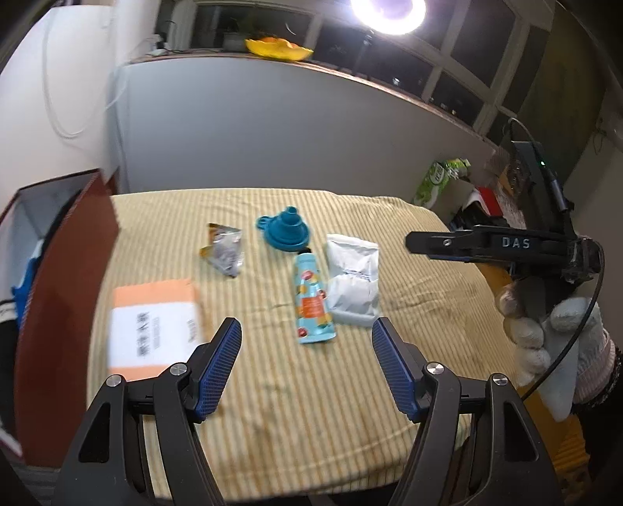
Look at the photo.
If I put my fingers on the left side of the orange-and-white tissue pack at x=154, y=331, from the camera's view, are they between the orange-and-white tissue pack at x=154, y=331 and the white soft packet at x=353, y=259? no
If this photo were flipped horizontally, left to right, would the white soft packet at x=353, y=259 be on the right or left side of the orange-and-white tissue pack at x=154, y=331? left
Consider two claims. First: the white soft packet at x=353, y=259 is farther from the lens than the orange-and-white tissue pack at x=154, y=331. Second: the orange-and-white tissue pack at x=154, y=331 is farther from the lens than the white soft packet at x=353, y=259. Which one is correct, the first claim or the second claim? the first claim
